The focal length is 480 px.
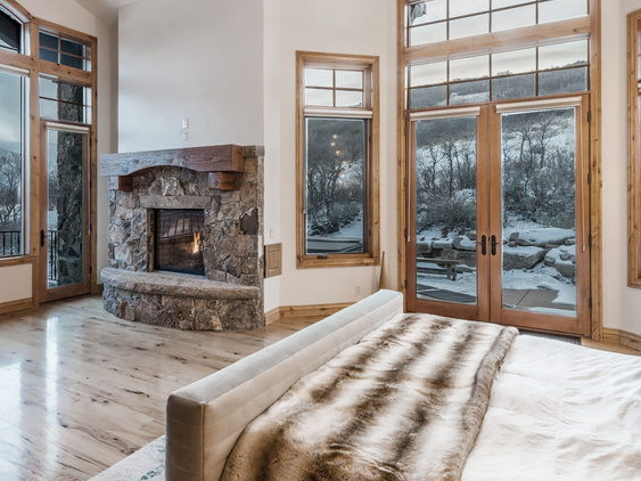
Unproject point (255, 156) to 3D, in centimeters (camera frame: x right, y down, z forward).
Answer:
(-66, -84, 469)

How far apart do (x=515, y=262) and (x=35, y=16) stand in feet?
19.5

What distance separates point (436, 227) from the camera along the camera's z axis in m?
5.25

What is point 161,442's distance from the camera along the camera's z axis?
259 cm

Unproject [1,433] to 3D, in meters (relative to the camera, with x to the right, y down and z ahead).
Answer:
(-1.76, 1.06, 2.62)

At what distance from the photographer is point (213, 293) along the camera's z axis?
15.4 ft

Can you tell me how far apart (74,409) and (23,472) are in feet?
2.18

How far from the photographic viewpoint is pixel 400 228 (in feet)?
17.6

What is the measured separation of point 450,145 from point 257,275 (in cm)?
241

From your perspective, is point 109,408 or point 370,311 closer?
point 370,311

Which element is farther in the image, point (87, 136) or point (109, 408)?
point (87, 136)

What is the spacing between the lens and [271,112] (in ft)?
15.8

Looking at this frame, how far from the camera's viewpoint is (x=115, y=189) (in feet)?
17.8

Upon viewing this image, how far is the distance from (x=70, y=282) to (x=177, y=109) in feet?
8.66

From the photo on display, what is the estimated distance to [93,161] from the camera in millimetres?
6050

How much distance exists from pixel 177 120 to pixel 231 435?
4435 mm

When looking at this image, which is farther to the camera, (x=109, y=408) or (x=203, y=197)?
(x=203, y=197)

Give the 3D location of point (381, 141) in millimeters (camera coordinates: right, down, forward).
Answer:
(658, -1110, 5362)

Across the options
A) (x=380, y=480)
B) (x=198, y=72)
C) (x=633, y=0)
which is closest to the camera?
(x=380, y=480)

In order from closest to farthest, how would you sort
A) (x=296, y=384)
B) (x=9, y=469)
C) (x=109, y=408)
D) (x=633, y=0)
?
1. (x=296, y=384)
2. (x=9, y=469)
3. (x=109, y=408)
4. (x=633, y=0)

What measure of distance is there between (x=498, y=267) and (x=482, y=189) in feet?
2.58

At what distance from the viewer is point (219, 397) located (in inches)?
55.4

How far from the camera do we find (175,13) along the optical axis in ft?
16.8
